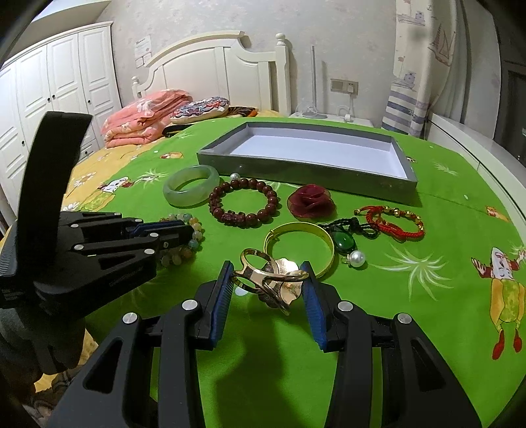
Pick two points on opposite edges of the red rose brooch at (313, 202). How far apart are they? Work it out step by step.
Physical size ≈ 4.8 cm
Edges: (287, 202), (333, 202)
Apparent size = 333 − 287 = 46 px
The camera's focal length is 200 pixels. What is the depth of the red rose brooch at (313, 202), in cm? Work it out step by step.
Depth = focal length × physical size / apparent size = 200 × 4.8 / 46 = 20.9 cm
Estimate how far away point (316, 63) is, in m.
0.962
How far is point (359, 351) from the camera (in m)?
0.051
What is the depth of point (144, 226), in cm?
14.6
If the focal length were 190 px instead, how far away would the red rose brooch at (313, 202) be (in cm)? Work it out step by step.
Depth = focal length × physical size / apparent size = 190 × 4.8 / 46 = 19.8 cm
